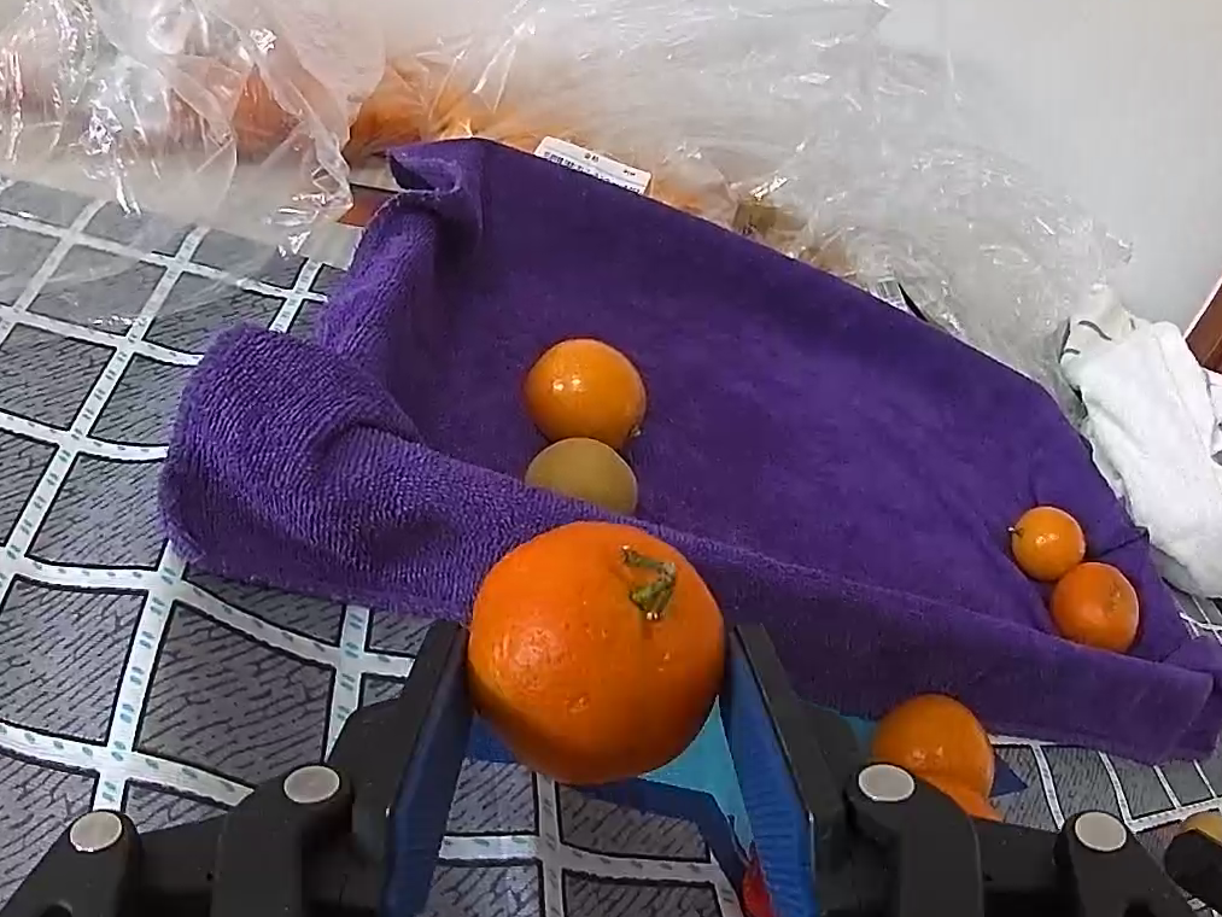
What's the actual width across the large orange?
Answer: About 1.5 inches
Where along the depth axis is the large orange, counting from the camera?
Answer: About 3.8 inches
